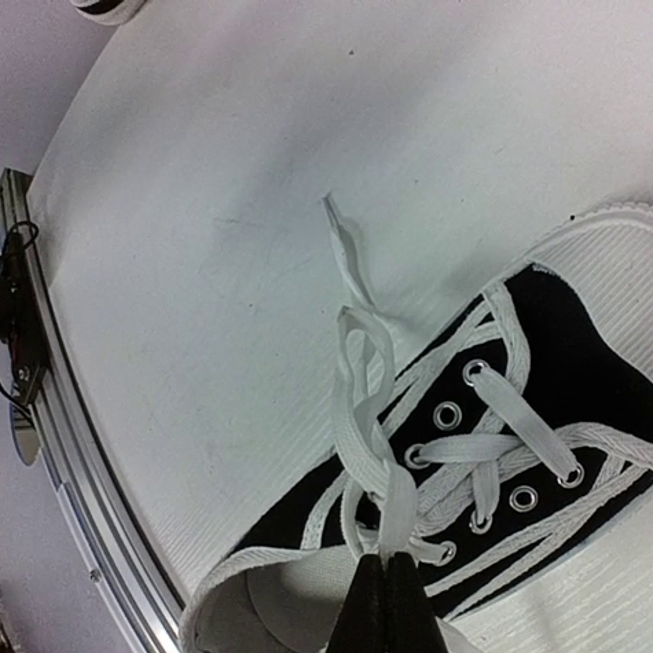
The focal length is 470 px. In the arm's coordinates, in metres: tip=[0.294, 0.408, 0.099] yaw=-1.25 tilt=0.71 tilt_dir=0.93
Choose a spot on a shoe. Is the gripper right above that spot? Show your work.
Shoe: at (568, 391)
Where the gripper would land: (457, 520)
Offset right in the picture ≈ 0.030 m
Offset up in the picture ≈ 0.037 m
Picture right, in the arm's axes = (cos(yaw), sin(yaw)) = (cos(-1.25), sin(-1.25)) = (0.315, -0.949)
Picture up, in the arm's axes = (-sin(yaw), cos(yaw)) = (0.949, 0.315)
Move = offset right × picture right + offset up × picture up = 0.030 × (0.315, -0.949) + 0.037 × (0.949, 0.315) = (0.045, -0.017) m
Target = tip + move = (0.294, 0.408) + (0.045, -0.017) = (0.339, 0.391) m
Length of the move = √(0.045² + (-0.017)²) = 0.048 m
Lined up (within 0.02 m)? 0.048 ≥ 0.02, so no
